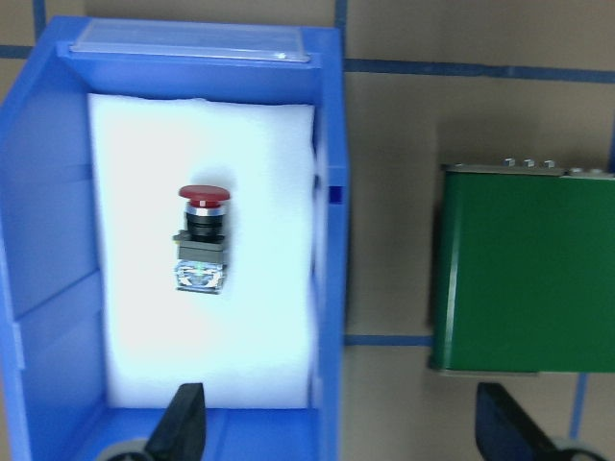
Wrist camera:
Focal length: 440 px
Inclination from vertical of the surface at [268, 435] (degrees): 5°
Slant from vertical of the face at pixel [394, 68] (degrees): 90°
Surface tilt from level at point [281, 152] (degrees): 2°
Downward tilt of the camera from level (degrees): 78°
